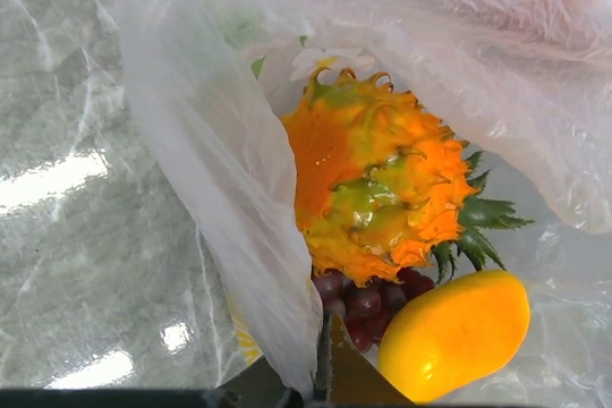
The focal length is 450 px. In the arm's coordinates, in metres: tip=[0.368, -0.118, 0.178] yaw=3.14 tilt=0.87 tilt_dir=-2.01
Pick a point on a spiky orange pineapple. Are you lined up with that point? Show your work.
Spiky orange pineapple: at (382, 188)
Where the gripper would land if lowered straight down: (225, 264)
Gap right in the image ≈ 0.041 m
Gap up in the image ≈ 0.046 m
Image right, in the arm's axes = (cos(yaw), sin(yaw)) = (cos(3.14), sin(3.14)) = (-1.000, 0.002)
Image up, in the arm's axes = (-sin(yaw), cos(yaw)) = (-0.002, -1.000)
Move = gap right · image right + gap up · image up = 0.041 · (-1.000, 0.002) + 0.046 · (-0.002, -1.000) = (-0.041, -0.046) m
Goal = tip + move = (0.368, -0.118) + (-0.041, -0.046) = (0.327, -0.164) m
Length of the move = √((-0.041)² + (-0.046)²) = 0.062 m
Lined up (within 0.02 m)? 0.062 ≥ 0.02, so no
